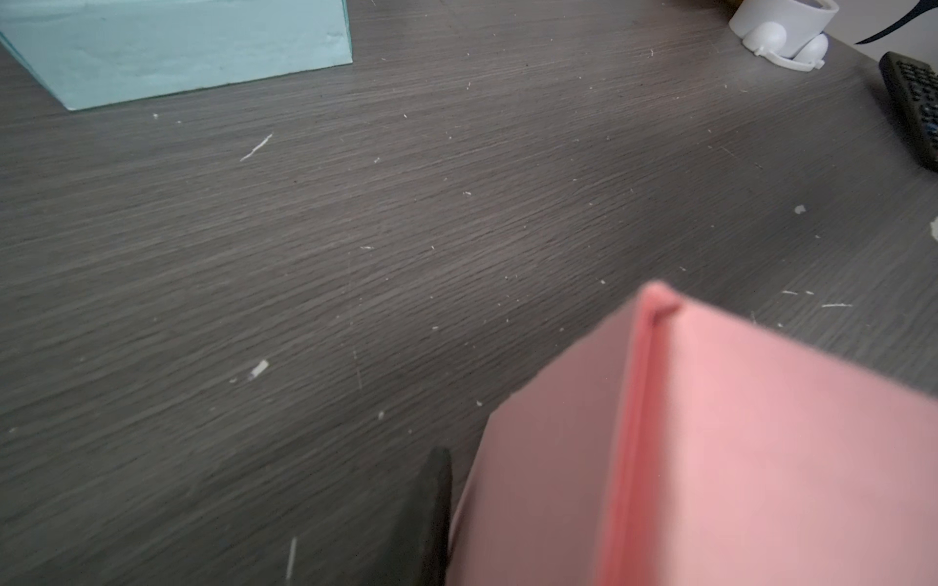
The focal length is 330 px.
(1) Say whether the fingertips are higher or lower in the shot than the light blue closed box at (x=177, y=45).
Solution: lower
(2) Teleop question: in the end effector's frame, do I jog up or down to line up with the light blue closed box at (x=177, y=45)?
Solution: up
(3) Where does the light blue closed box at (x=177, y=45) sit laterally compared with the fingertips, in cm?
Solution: 15.8 centimeters to the left
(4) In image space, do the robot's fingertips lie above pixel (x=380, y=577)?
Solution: yes
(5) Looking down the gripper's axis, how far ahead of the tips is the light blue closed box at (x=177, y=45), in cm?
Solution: approximately 14.6 centimeters
